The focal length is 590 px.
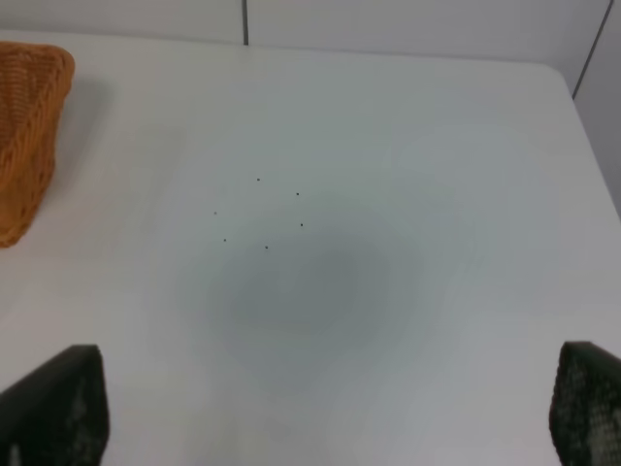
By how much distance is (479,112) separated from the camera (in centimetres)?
61.6

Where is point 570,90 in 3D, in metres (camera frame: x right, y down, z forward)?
(0.307, -0.171, 0.713)

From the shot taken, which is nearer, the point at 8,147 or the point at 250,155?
the point at 8,147

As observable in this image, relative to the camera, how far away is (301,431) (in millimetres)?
387

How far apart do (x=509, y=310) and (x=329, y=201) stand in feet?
0.580

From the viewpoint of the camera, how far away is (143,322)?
0.439 metres

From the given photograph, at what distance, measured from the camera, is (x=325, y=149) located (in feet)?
1.881

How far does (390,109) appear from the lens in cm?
61.6

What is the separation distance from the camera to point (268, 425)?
38.9 cm

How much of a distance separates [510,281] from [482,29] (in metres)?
0.331

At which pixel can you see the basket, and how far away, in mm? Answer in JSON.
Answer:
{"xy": [24, 136], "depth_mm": 443}

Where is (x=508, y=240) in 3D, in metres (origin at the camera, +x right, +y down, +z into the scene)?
(0.166, 0.005, 0.501)

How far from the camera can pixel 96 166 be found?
54.8 cm

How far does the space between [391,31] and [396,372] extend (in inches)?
16.48

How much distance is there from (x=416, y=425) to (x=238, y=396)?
120mm

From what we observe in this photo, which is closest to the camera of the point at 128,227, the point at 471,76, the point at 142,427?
the point at 142,427

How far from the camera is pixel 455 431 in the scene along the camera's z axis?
389 millimetres

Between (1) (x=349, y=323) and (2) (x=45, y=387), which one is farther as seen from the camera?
(1) (x=349, y=323)
